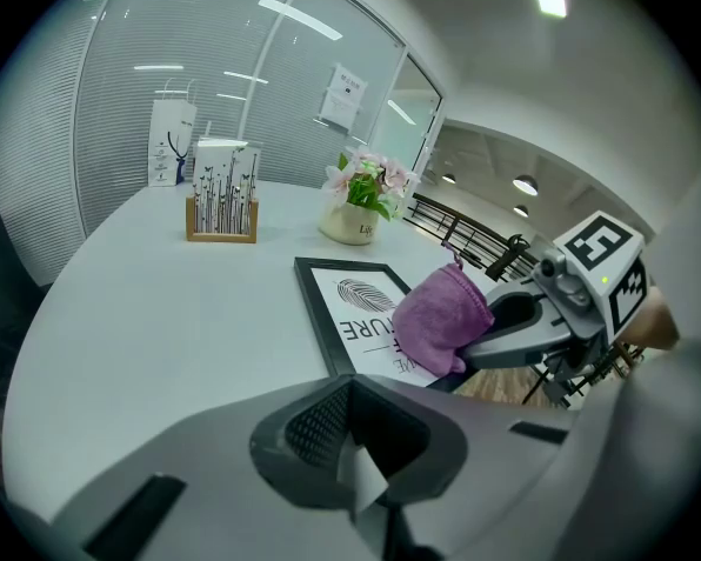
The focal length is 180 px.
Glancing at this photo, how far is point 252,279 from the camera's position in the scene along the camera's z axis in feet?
0.596

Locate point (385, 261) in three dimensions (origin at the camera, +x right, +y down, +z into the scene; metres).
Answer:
(0.068, -0.037, 0.343)

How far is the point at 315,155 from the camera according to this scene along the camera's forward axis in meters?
1.316

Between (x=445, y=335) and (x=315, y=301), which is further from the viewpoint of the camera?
(x=315, y=301)

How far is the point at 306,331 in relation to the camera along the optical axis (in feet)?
0.489

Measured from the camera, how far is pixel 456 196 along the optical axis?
434.7 centimetres

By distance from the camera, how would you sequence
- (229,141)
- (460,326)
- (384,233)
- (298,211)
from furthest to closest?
1. (384,233)
2. (298,211)
3. (229,141)
4. (460,326)

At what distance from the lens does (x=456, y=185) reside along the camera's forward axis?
13.812 feet

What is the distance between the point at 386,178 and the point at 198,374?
0.337 meters

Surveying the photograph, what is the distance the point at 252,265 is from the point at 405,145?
2.458 metres

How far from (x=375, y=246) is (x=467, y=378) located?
1.044 feet

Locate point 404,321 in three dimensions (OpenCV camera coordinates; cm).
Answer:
(4.7, 3.6, 15.1)

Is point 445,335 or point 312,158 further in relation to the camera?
point 312,158

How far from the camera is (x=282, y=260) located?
0.231 metres

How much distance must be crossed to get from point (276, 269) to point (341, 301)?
93 mm

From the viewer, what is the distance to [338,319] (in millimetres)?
162

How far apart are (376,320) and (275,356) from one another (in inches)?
4.04

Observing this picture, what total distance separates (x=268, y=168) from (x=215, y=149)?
1279mm

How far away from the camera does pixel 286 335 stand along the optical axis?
0.453 feet

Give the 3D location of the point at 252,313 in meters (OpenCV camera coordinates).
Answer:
(-0.087, 0.029, 0.144)

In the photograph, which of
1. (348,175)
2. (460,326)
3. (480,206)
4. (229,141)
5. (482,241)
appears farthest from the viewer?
(480,206)

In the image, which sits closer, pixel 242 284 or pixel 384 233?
pixel 242 284

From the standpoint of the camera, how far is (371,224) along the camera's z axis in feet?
1.164
